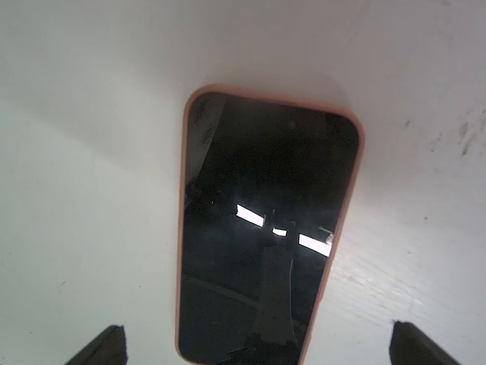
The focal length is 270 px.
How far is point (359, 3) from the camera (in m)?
0.100
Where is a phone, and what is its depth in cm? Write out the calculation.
Position in the image: (264, 230)
Edges: (180, 221), (334, 252)
Span in the image = sqrt((334 - 180)**2 + (252 - 221)**2) = 157 px
Real span ~ 7.6 cm
Depth = focal length * real span / span in the image = 270 * 7.6 / 157 = 13.1 cm
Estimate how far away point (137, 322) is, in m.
0.168
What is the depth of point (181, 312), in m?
0.153
